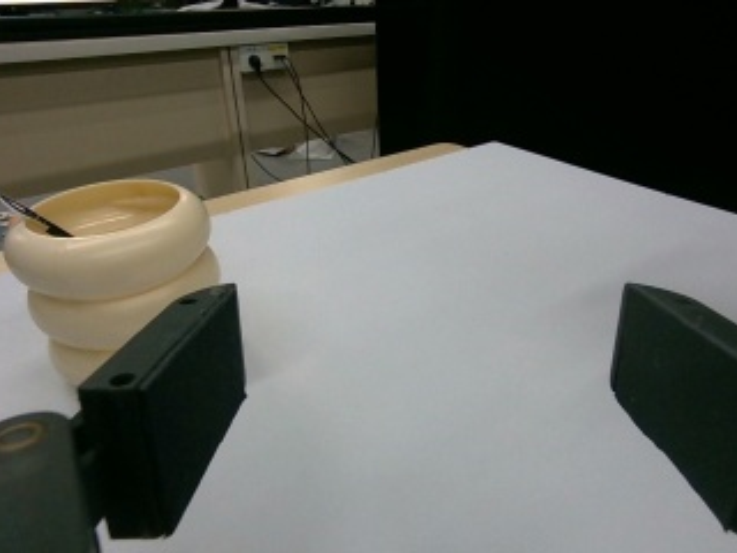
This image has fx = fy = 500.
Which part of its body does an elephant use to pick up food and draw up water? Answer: An elephant uses its trunk to pick up food and draw up water.
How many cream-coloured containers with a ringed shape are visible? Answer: One container.
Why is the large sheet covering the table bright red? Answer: The sheet is white, not red.
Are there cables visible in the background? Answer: Yes, dark cables hang from an outlet in the background.
From the camera's point of view, how much farther is pixel (321, 319) than the cup at (109, 270) in mm? Answer: Roughly 107 mm farther from the camera.
